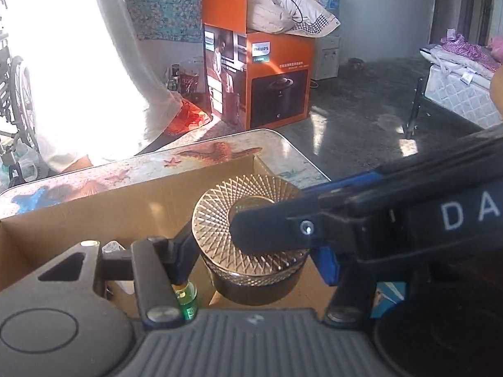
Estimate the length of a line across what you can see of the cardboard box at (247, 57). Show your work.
True span ≈ 59.3 cm
Endpoints: (204, 59), (313, 54)
Span in the image = √((313 - 204)² + (59 - 54)²) = 109 px
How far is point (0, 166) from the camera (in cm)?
102.5
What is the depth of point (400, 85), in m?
2.384
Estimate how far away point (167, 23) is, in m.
1.764
